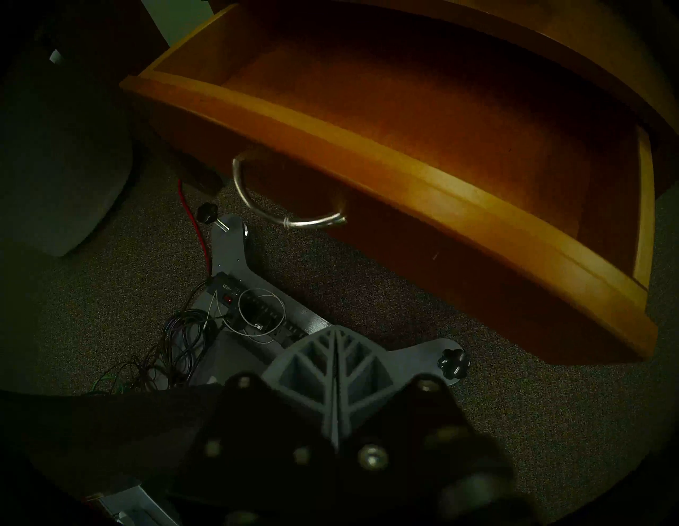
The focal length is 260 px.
Find which of the spot at pixel (566, 228) and the spot at pixel (472, 274) lies farther from the camera. The spot at pixel (566, 228)
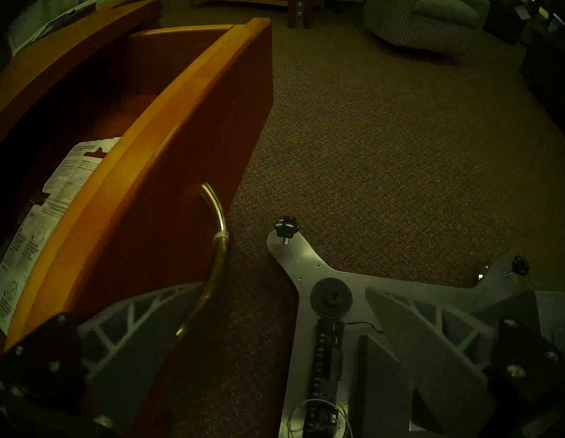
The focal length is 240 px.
Find which of the spot at pixel (217, 22) and the spot at pixel (264, 278) lies farther from the camera. The spot at pixel (217, 22)
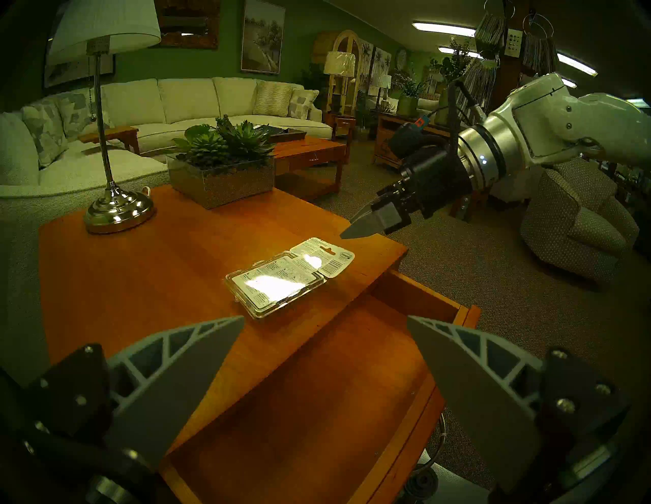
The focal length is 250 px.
Find which of the spot at pixel (498, 172) and the spot at pixel (471, 465) lies farther from the camera. The spot at pixel (471, 465)
